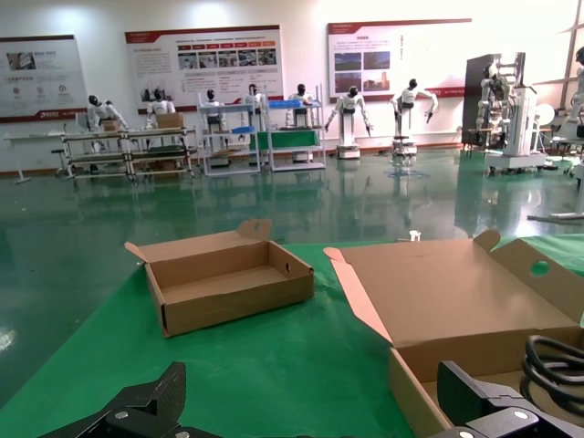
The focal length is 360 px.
Of the spot at (474, 418) and the spot at (508, 58), the one in front from the camera's view is the spot at (474, 418).
Seen from the camera, the spot at (246, 142) lies at a depth of 5276 mm.
Seen from the camera, the spot at (380, 270) lies at a depth of 548 mm.
Straight-line distance, the spot at (440, 333) to the spot at (380, 270): 159 mm.
